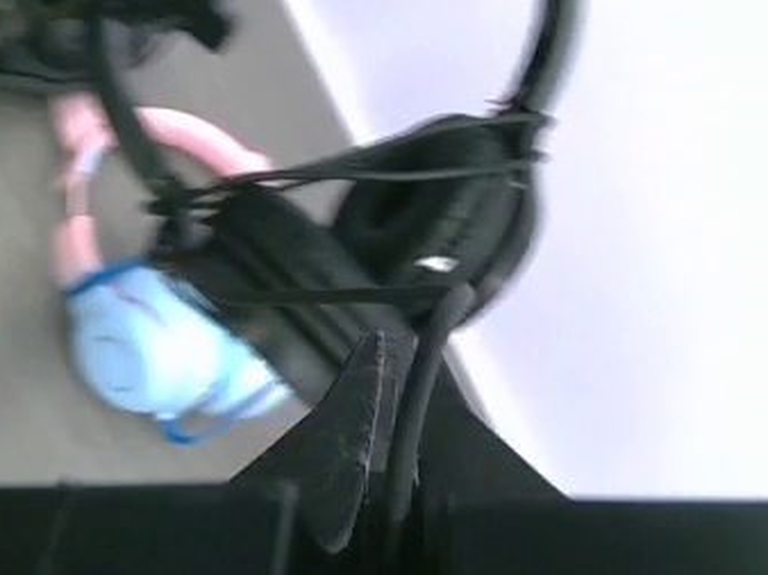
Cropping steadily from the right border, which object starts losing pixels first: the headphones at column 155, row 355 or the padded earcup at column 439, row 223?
The padded earcup.
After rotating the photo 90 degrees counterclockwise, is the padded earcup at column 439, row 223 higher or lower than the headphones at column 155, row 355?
Higher.
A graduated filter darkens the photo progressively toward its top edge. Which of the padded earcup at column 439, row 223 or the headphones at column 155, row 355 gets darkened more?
The padded earcup.
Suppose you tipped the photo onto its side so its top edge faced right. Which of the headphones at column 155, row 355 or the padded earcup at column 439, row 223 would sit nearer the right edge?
The padded earcup.
